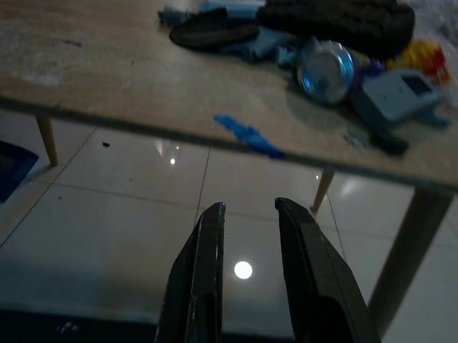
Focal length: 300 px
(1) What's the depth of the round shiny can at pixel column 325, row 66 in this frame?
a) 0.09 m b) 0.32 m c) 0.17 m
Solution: b
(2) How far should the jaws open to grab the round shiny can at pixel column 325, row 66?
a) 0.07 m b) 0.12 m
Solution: a
